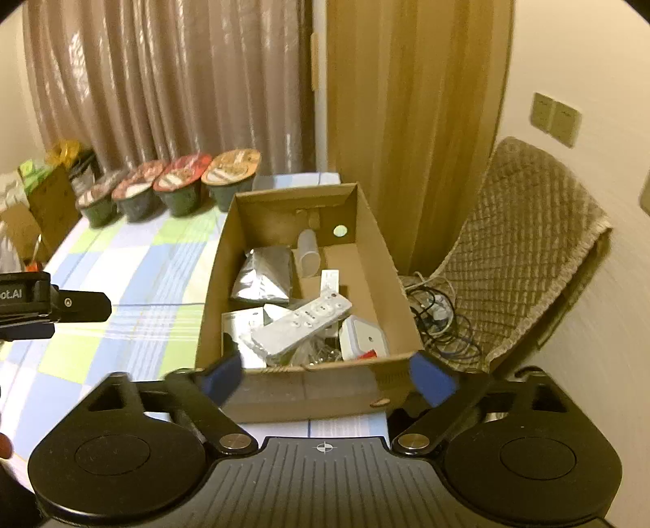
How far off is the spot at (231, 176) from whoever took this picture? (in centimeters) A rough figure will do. 63
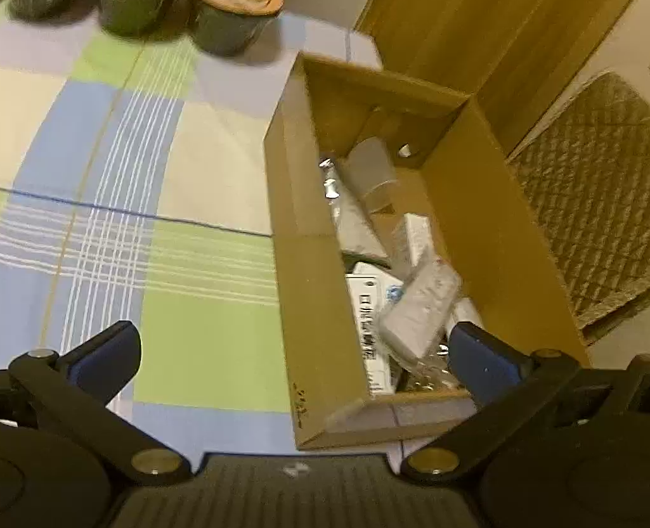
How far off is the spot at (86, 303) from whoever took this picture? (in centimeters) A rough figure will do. 35
